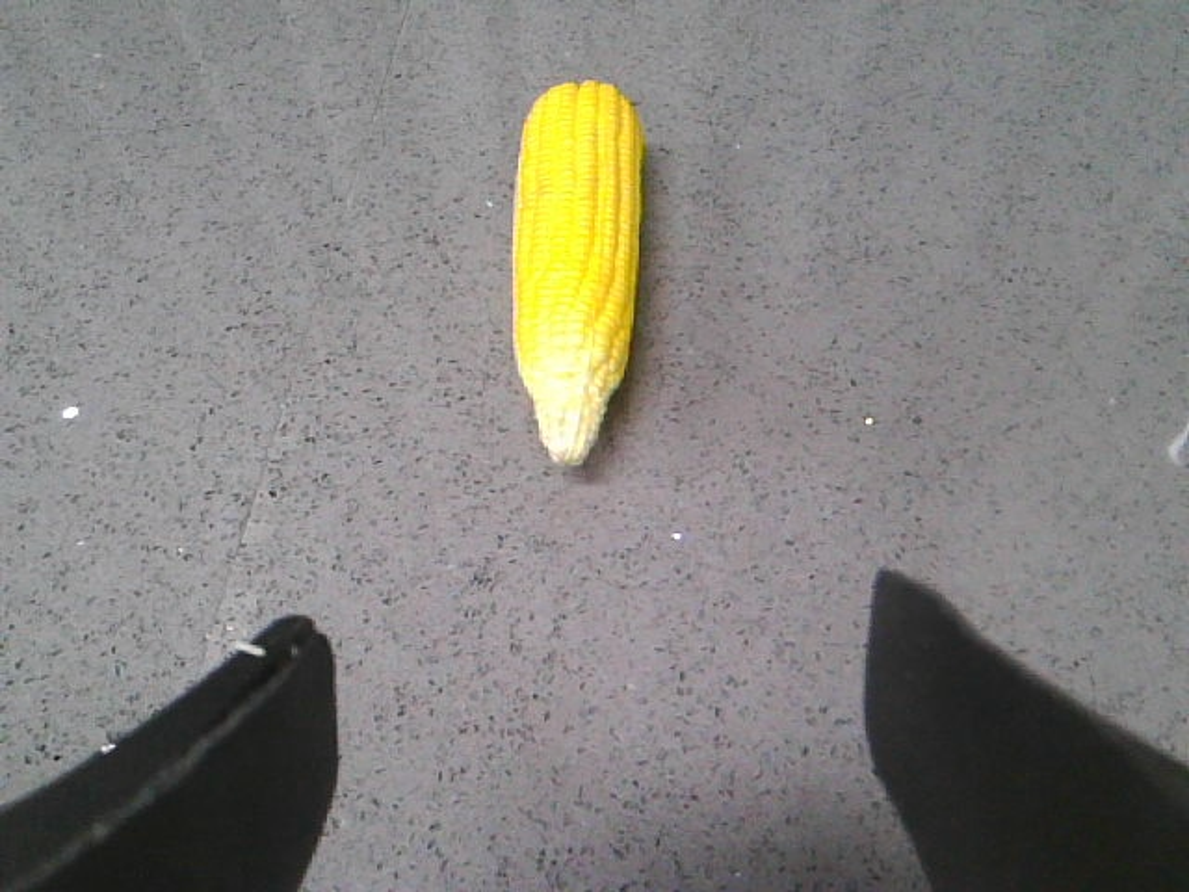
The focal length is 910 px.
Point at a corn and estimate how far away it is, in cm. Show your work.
Position in the image: (576, 227)
Edges: (513, 269), (635, 276)
Size in the image = √((635 − 513)² + (276 − 269)²) = 122 px
Real size ≈ 4.5 cm
Distance = focal length × real size ÷ size in the image = 910 × 4.5 ÷ 122 = 33.6 cm
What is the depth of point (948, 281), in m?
0.379
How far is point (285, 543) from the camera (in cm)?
31.3
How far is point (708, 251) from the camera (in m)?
0.392
